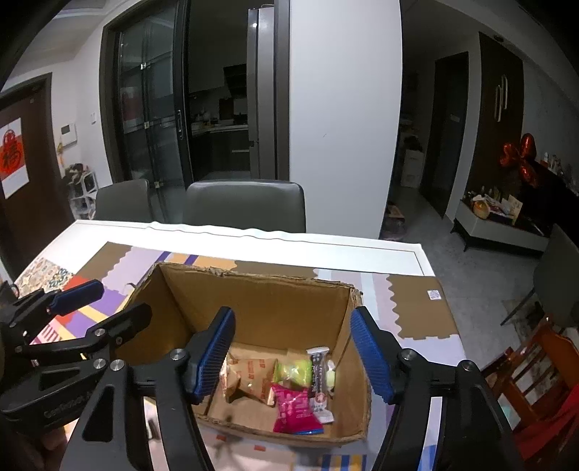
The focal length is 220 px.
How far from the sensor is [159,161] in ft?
4.630

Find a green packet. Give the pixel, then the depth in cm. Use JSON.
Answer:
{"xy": [295, 371], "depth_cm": 26.4}

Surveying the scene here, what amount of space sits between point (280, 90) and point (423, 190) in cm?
273.7

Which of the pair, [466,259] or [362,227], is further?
[466,259]

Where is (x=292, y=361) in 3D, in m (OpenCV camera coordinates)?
(0.000, 0.155, 0.283)

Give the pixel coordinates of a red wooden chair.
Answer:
(536, 366)

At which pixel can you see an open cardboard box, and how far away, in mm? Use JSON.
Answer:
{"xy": [268, 301], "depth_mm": 241}

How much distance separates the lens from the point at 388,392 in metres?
0.064

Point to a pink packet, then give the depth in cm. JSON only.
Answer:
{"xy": [295, 406], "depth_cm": 21.4}

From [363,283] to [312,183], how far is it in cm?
95.1

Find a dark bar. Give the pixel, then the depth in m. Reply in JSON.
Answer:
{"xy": [320, 380], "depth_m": 0.243}

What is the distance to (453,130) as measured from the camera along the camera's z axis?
186.0cm

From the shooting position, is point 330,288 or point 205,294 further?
point 205,294

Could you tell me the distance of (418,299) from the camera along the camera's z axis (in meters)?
0.385

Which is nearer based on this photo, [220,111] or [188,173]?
[188,173]

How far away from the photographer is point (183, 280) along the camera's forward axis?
24.3 cm

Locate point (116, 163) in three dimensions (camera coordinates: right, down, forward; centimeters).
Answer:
(-151.6, -74.1, 136.2)

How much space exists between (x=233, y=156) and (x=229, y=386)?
11.198 ft

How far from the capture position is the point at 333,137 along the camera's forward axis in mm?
1085

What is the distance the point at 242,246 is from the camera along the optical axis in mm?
531

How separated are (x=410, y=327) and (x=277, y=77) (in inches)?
48.35

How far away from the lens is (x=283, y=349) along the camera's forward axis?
0.297m
